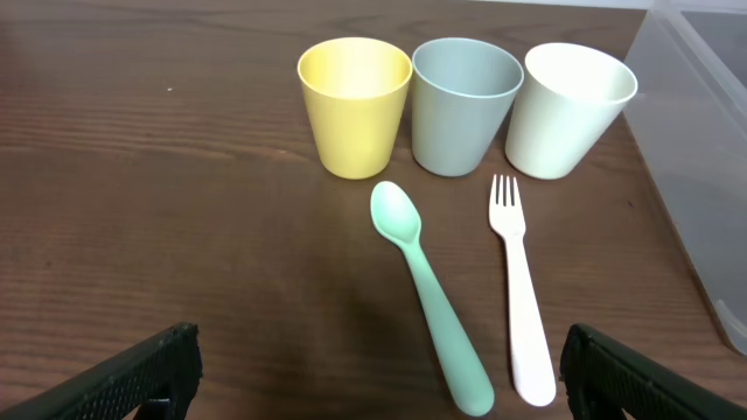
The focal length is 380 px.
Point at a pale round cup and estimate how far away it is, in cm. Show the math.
Location: (562, 134)
Edge pixels: (556, 177), (587, 47)
Apparent size = sqrt((587 - 556)^2 + (177 - 47)^2) = 134 px
Real size: about 9.9 cm
Distance from the camera = focal length * real size / apparent size = 380 * 9.9 / 134 = 28.1 cm
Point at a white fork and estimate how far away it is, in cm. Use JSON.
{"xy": [532, 373], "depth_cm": 20.2}
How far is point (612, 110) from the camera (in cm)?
24.5
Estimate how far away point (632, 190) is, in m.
0.306
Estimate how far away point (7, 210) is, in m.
0.262
